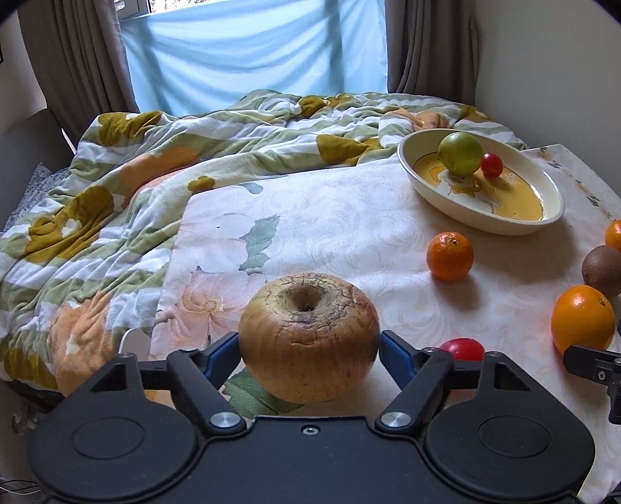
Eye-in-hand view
Q1. What's the depth to the wrinkled yellow-brown apple seen at (309, 337)? [inches] Number only.
A1. 4.5

Q2. How far into the scene is the spot at pixel (251, 365), counting from the camera? [inches] Number only.
A2. 4.8

Q3. What is the direct line distance between the spot at pixel (251, 365) and the wrinkled yellow-brown apple seen at (309, 337)? [inches] Number only.
A3. 1.2

Q4. What is the depth value of the spot at pixel (443, 334)? [inches] Number only.
A4. 6.8

Q5. Estimate depth: the spot at pixel (411, 268). [inches] Number only.
A5. 8.4

Q6. How far does the camera sit from the spot at pixel (282, 172)? [inches] Number only.
A6. 26.0

Q7. how far away is the spot at pixel (241, 89) from the camera in this shot
[inches] Number only.
A7. 46.8

